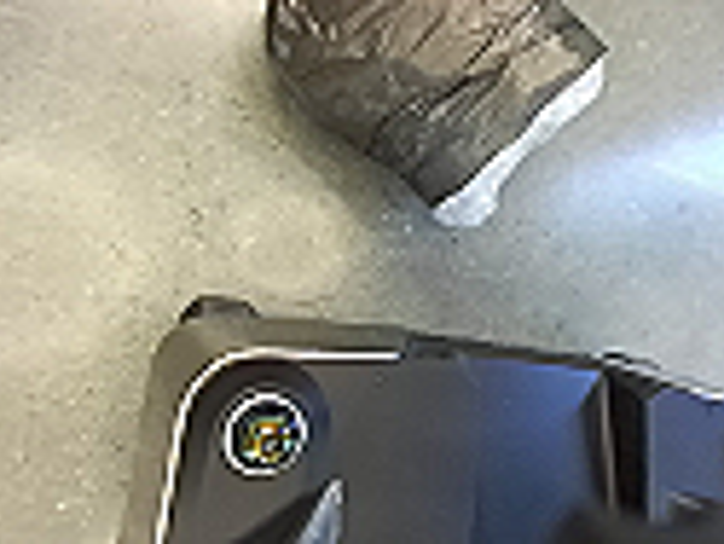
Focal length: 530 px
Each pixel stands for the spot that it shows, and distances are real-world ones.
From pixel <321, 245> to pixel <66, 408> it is 33.4 centimetres.
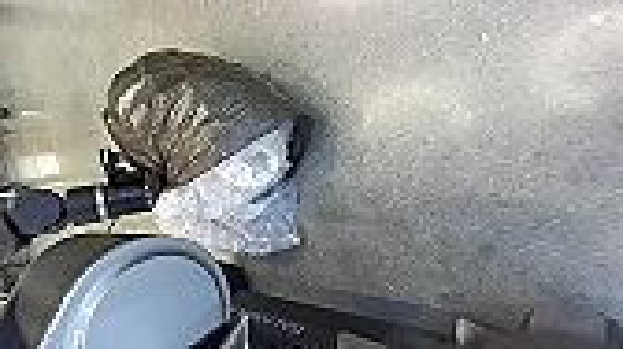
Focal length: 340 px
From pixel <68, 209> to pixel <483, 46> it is 59.0 centimetres.
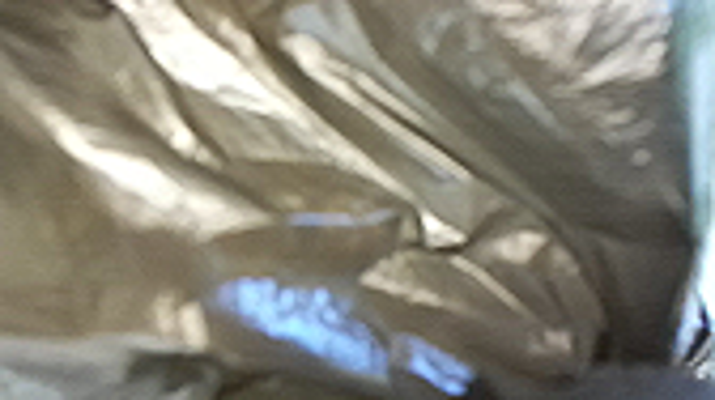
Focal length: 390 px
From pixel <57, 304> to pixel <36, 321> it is 0.6 centimetres.
